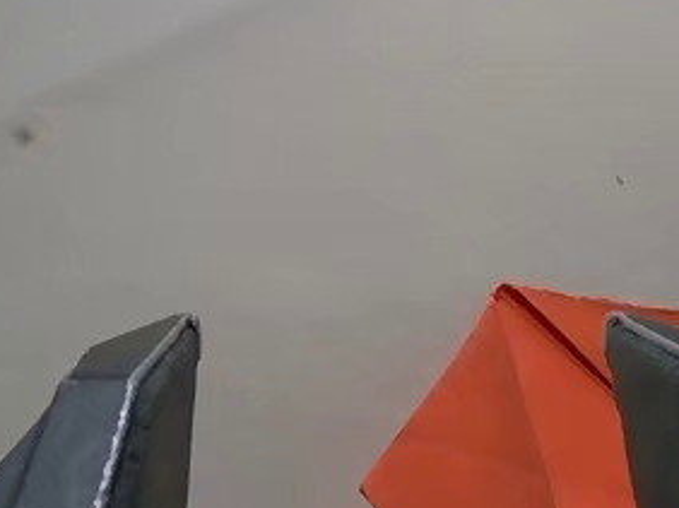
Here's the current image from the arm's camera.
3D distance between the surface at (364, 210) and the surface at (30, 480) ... 12 cm
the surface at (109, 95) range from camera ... 17 cm
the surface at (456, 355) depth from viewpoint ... 16 cm
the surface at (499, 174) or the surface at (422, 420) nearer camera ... The surface at (422, 420)
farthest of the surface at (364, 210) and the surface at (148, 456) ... The surface at (364, 210)
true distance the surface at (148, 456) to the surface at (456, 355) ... 9 cm
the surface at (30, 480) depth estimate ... 7 cm
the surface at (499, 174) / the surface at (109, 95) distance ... 8 cm
